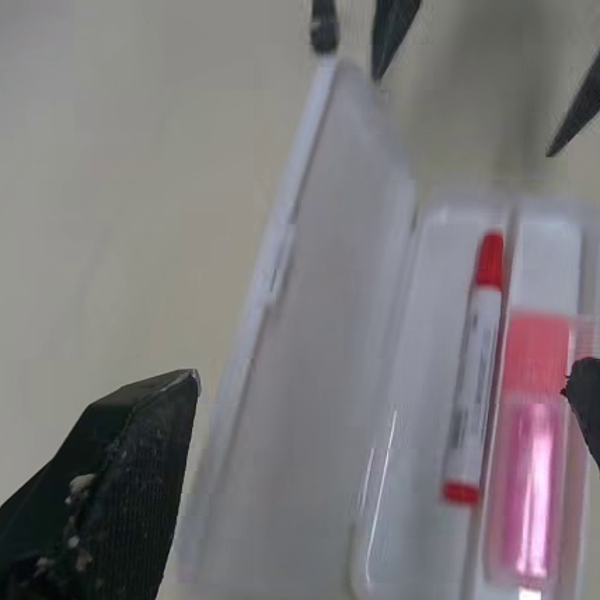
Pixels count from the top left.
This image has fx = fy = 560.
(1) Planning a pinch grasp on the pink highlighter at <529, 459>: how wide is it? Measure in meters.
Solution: 0.026 m.
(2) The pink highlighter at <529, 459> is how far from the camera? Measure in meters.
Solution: 0.216 m.
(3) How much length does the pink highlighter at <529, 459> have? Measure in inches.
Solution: 4.2 in.
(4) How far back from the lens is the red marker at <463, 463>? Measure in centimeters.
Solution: 22.2 cm.
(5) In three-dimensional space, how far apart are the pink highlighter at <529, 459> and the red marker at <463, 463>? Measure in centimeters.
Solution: 2.5 cm.
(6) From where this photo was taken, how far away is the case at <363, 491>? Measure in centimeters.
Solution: 23.5 cm.
